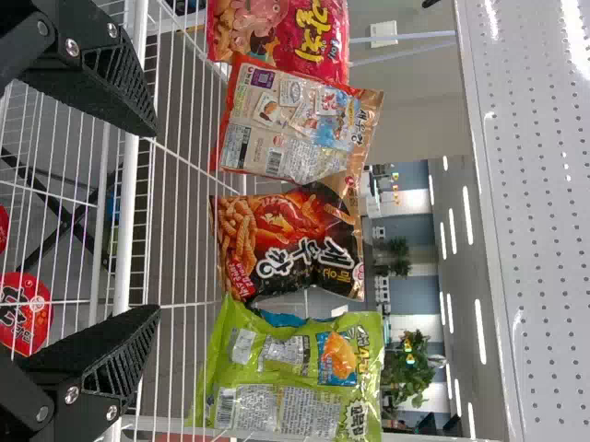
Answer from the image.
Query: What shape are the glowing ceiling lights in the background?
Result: Long, thin strips
Query: how about the surface at (363, 132), is it farther than 100cm from the camera
Result: no
Query: am i right that the surface at (558, 383) is further from camera than the surface at (473, 75)
Result: no
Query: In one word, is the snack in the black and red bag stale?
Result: Unknown
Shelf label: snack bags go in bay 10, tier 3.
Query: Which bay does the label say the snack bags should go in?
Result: The label says the snack bags go in bay 10.
Query: The green bag @ (290, 373) from the surface at (497, 41), distance? [cm] Digits only.
Result: 53.6
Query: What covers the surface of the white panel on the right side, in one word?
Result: Holes
Query: From the surface at (363, 132), how far is the surface at (558, 383)? [cm] Digits only.
Result: 38.7
